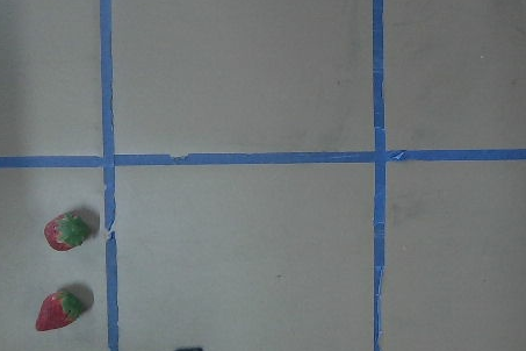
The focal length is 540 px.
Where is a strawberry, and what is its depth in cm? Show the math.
Position in the image: (63, 307)
Edge pixels: (44, 301), (67, 324)
Span in the image = sqrt((67 - 44)^2 + (324 - 301)^2) = 33 px
Real span ≈ 3.0 cm
Depth = focal length * real span / span in the image = 540 * 3.0 / 33 = 49.1 cm
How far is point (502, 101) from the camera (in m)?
0.496
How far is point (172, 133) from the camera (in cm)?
48.4
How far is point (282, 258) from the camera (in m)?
0.494
